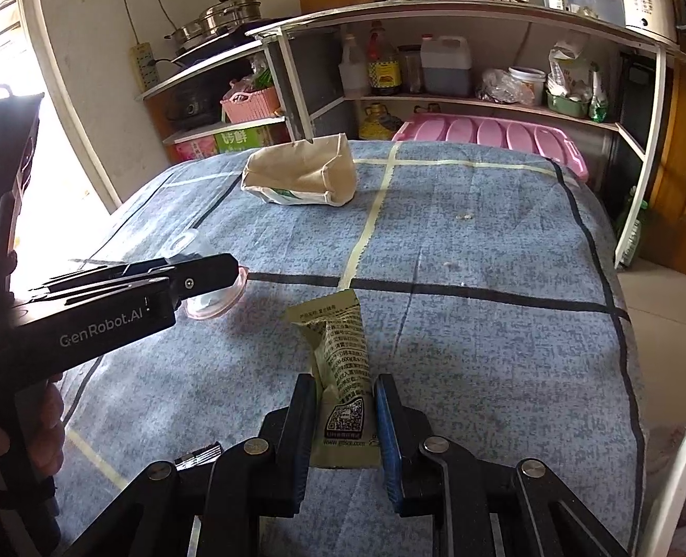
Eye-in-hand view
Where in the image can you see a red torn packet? not in this picture
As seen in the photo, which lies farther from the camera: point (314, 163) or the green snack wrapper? point (314, 163)
